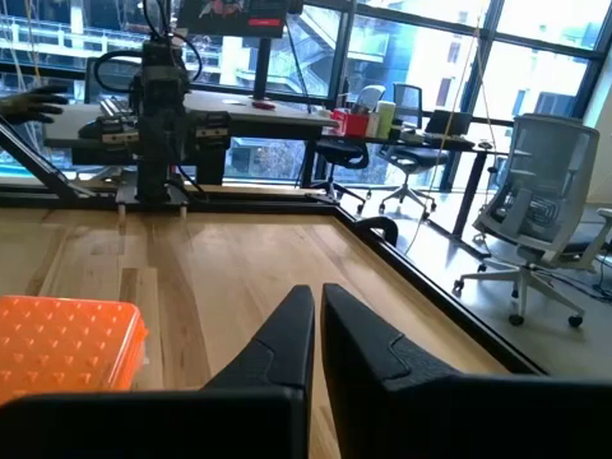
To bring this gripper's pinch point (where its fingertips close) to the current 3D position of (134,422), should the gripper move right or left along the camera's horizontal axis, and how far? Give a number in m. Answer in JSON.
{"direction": "left", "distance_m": 0.017}

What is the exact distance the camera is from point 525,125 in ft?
7.375

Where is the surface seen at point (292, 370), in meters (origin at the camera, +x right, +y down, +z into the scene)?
(-0.002, 0.021, 0.062)

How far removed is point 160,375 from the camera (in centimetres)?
35.9

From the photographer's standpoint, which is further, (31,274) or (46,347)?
(31,274)

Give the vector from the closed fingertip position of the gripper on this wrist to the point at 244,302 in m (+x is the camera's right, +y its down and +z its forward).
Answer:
(-0.077, 0.070, 0.387)

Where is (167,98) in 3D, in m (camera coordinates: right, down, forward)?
(-0.192, -0.181, 0.558)

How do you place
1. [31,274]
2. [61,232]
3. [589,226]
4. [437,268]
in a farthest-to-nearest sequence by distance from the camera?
[437,268] → [589,226] → [61,232] → [31,274]

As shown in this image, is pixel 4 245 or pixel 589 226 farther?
pixel 589 226

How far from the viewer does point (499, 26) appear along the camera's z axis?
4.173 meters

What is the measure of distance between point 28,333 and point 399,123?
270.2 cm

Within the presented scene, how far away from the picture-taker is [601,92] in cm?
471.7

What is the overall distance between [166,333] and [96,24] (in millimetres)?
3251

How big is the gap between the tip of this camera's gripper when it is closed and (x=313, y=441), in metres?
0.261

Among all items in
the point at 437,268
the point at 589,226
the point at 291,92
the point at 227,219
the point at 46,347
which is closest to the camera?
the point at 46,347

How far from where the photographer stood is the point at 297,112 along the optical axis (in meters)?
1.247

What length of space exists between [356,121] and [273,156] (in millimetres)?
964

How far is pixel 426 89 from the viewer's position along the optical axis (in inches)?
160.01

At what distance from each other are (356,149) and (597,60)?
3244mm

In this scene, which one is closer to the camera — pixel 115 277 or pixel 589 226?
pixel 115 277

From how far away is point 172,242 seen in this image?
621 mm

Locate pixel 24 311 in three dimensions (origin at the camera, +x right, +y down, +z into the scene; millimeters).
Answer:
(-228, 67, 314)

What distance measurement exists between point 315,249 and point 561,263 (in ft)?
6.555

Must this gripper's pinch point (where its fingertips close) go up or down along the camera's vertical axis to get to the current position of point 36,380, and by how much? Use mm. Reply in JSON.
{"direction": "down", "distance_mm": 79}

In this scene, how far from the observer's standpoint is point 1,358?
26.4 cm

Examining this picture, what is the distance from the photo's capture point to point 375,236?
0.742 m

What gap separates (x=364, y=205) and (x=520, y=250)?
5.533ft
